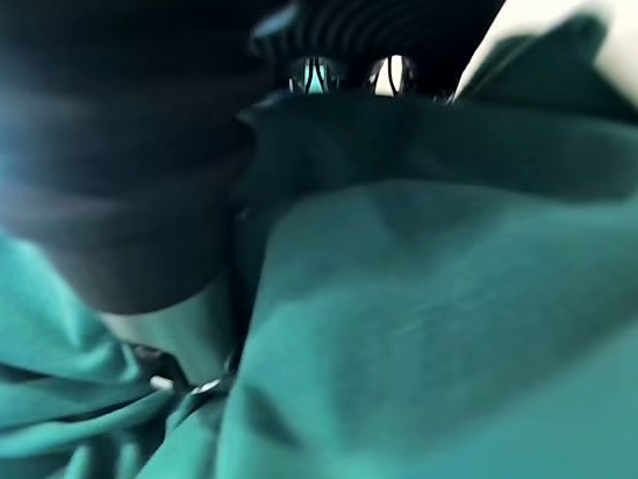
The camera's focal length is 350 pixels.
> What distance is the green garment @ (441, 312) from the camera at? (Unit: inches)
3.6 inches
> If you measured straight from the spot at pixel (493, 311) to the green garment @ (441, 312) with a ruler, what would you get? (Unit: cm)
1.2 centimetres
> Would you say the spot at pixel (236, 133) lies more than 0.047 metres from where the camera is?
yes
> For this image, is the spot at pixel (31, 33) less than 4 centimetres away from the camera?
no
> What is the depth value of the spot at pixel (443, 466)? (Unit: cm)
10.2 centimetres
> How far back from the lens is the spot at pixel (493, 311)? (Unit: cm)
8.8 centimetres
